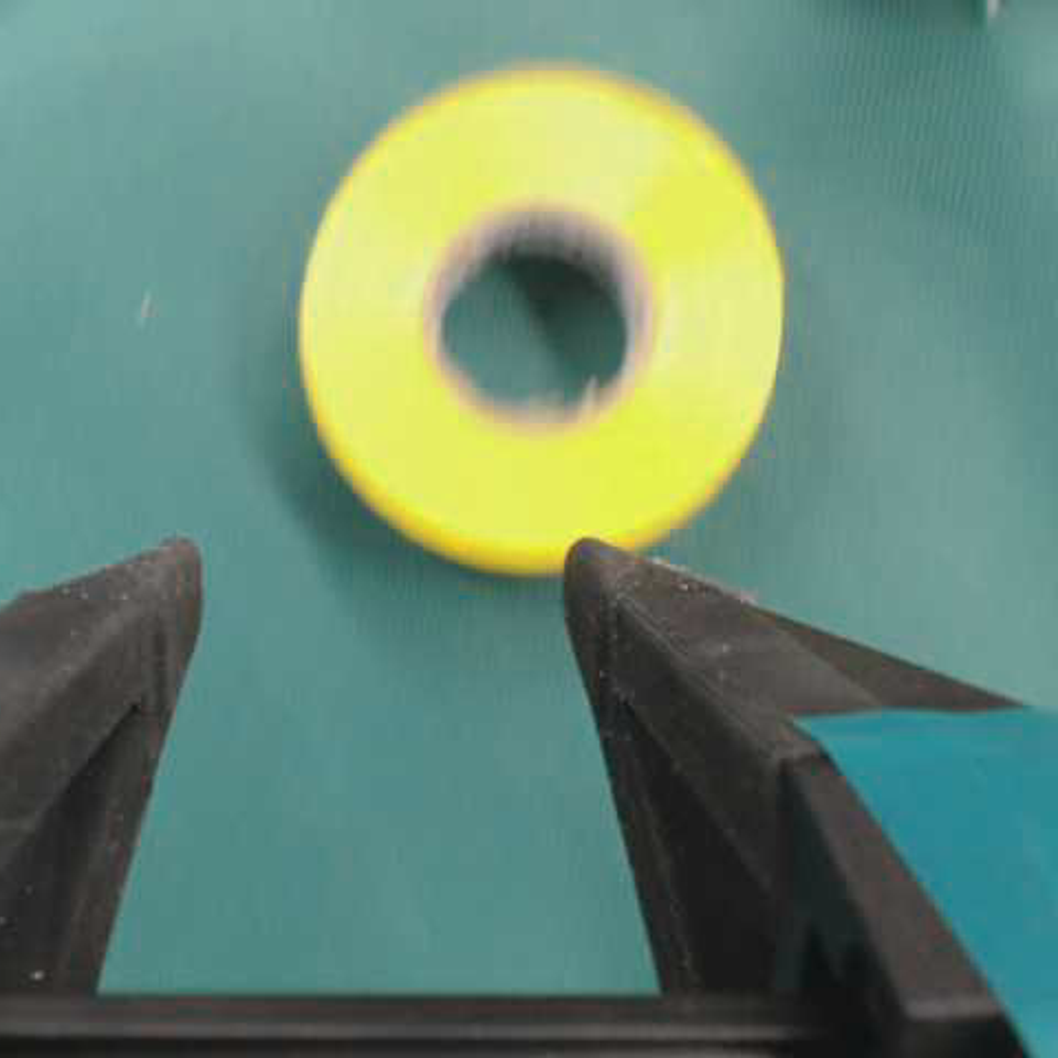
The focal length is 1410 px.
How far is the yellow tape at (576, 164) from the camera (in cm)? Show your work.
Actual size: about 7.3 cm
Edges: (300, 320), (781, 320)
Apparent size = 781 - 300 = 481 px
Distance = focal length * actual size / apparent size = 1410 * 7.3 / 481 = 21.4 cm
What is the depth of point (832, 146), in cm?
23.4
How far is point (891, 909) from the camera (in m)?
0.09
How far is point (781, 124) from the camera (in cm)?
23.5
